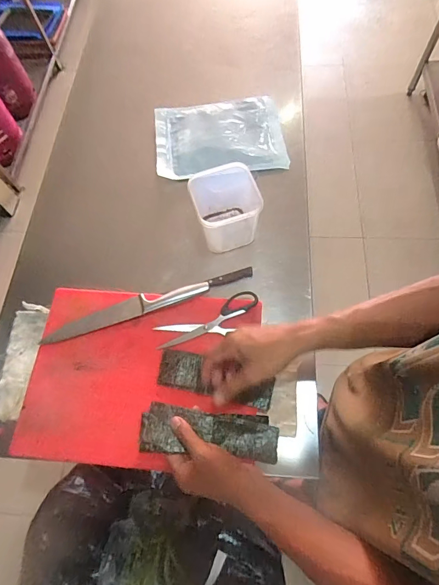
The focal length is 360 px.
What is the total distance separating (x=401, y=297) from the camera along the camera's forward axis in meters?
0.443

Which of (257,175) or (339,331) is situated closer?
(339,331)

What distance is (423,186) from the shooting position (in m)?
1.558

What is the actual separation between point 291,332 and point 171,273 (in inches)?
12.61

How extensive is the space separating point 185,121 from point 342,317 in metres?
0.615

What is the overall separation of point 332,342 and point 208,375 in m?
0.183

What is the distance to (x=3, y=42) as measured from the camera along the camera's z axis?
5.768ft

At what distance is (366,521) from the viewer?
38.1cm

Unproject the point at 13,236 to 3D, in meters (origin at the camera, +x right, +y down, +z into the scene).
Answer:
(-1.017, -0.278, 1.768)

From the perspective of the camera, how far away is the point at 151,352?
2.031ft

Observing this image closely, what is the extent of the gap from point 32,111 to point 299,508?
2242 millimetres

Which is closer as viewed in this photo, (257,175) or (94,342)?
(94,342)

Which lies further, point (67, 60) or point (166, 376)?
point (67, 60)

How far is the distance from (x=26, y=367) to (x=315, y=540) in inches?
20.99

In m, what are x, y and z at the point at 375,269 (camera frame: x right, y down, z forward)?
(0.739, -0.110, 1.690)

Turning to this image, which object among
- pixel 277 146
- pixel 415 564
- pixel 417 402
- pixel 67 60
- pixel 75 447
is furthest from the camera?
pixel 67 60

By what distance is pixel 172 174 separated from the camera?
758 mm

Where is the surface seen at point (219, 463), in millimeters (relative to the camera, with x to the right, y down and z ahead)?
(0, 216, 449)

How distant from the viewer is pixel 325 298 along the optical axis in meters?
1.760

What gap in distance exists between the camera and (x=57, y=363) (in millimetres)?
615

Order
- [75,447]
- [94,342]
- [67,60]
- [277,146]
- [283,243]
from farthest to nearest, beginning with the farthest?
[67,60] → [277,146] → [283,243] → [94,342] → [75,447]

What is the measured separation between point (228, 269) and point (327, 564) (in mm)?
470

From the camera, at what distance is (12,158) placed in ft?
6.093
